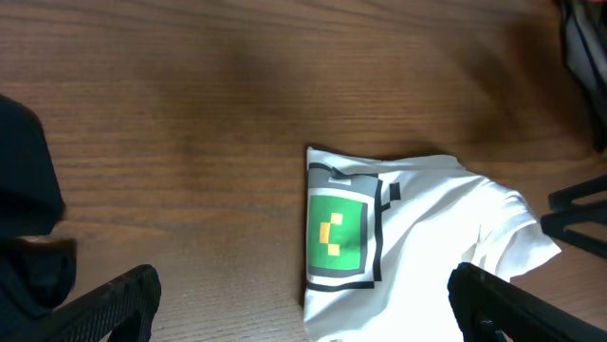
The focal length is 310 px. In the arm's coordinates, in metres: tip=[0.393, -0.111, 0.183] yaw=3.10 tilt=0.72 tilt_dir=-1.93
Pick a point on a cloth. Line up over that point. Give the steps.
Cloth: pixel (410, 217)
Going straight down, the gripper lands at: (248, 253)
Error right in the image ≈ 0.119 m
Error up in the image ≈ 0.031 m
Image right, in the arm's axes = (cos(yaw), sin(yaw)) = (cos(3.10), sin(3.10)) = (-0.999, 0.042)
Image up, in the arm's axes = (-sin(yaw), cos(yaw)) = (-0.042, -0.999)
Move = error right * image right + error up * image up = 0.119 * (-0.999, 0.042) + 0.031 * (-0.042, -0.999) = (-0.120, -0.026) m
Target = tip + move = (0.393, -0.111) + (-0.120, -0.026) = (0.273, -0.137) m
Distance to move = sqrt((-0.120)^2 + (-0.026)^2) = 0.123 m
Lined up before the move (within 0.02 m)? 0.123 >= 0.02, so no
